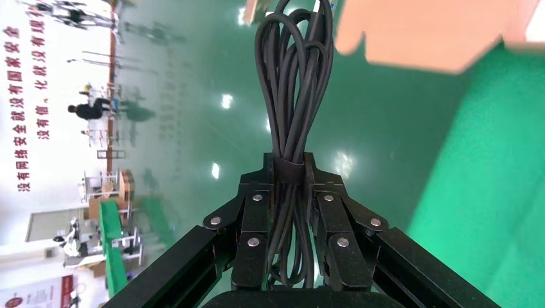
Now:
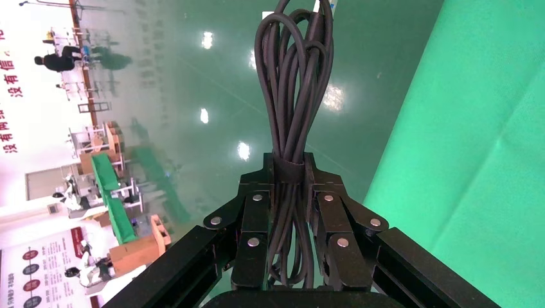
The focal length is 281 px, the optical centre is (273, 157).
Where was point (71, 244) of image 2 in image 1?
[59, 294]
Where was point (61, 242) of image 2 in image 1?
[49, 290]
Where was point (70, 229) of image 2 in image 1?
[61, 277]
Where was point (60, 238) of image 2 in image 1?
[49, 286]
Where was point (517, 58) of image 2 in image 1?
[521, 172]
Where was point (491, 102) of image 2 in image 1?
[503, 207]
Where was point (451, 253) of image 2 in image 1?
out of view
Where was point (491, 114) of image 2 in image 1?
[504, 217]
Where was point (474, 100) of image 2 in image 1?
[487, 202]
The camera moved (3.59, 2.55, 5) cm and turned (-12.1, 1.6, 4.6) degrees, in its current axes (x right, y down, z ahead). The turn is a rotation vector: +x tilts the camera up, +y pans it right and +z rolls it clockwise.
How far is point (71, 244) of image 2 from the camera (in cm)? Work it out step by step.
Match in image 1: (59, 294)
Lens distortion: small
With the camera's turn undone = (59, 294) rotated by (12.1, -1.6, -4.6) degrees = (73, 244)
Disparity in x = 73 - 71 = 2 px, too small to triangulate
Estimated depth ≈ 499.1 cm
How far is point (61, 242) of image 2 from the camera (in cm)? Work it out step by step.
Match in image 1: (49, 290)
Lens distortion: small
With the camera's turn undone = (49, 290) rotated by (12.1, -1.6, -4.6) degrees = (63, 241)
Disparity in x = 63 - 61 = 2 px, too small to triangulate
Estimated depth ≈ 499.9 cm
